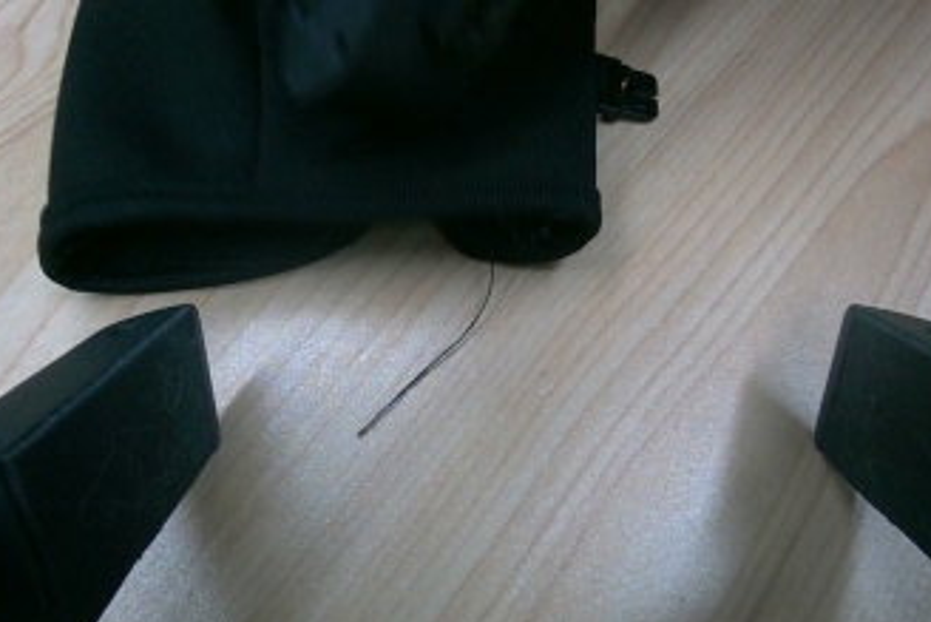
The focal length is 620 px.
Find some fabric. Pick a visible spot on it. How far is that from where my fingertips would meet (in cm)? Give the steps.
Where the fingertips would meet: at (529, 352), depth ≈ 11.2 cm
Fabric: at (217, 183), depth ≈ 8.8 cm
Forward = object depth - fingertip depth = 8.8 - 11.2 = -2.4 cm
Right of the fingertips ≈ -4.7 cm
Down from the fingertips ≈ -2.5 cm
Straight-line distance = √(forward² + right² + down²) = √((-2.4)² + (-4.7)² + (-2.5)²) = 5.8 cm
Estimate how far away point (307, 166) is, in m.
0.089
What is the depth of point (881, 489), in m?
0.076
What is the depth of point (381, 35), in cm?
7.3
